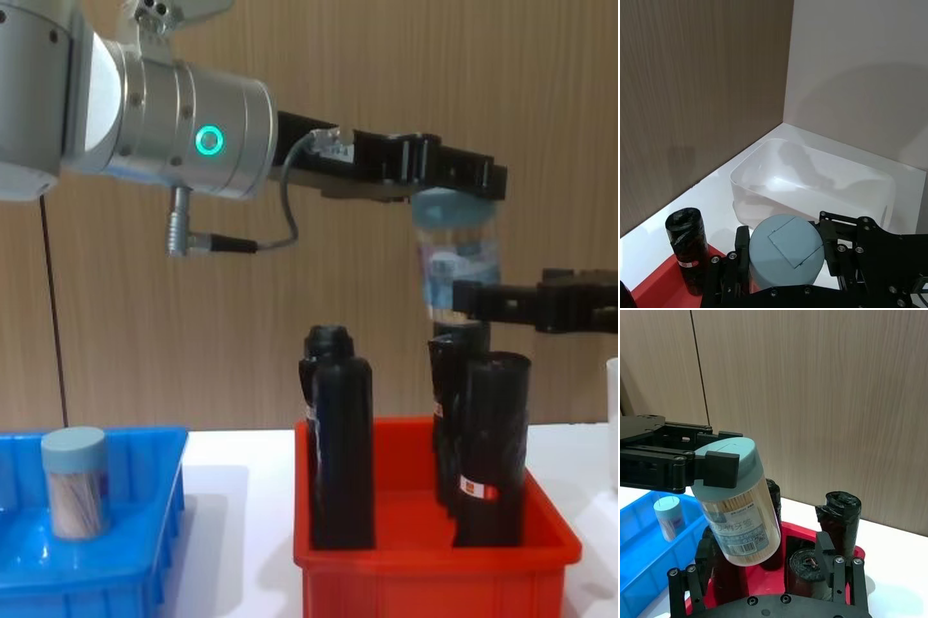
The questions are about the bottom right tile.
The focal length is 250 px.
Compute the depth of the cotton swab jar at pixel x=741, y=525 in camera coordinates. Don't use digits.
sixteen centimetres
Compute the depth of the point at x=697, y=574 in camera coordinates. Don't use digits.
thirteen centimetres
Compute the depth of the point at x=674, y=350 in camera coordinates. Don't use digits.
sixty-two centimetres
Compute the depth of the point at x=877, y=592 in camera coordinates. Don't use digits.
forty centimetres
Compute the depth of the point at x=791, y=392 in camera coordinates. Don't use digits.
fifty-two centimetres
